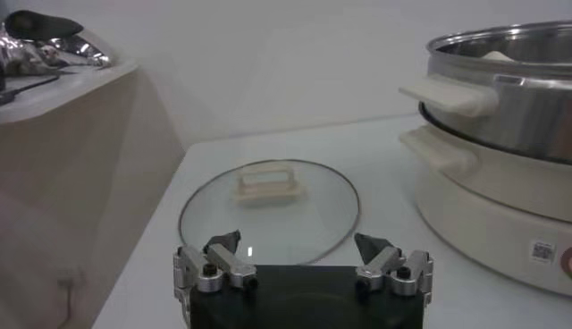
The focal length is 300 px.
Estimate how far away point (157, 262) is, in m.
0.39
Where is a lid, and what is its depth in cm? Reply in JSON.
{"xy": [269, 215], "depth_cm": 45.0}
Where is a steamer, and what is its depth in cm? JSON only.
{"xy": [509, 107], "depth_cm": 24.0}
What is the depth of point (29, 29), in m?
0.53
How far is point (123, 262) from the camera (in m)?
0.90
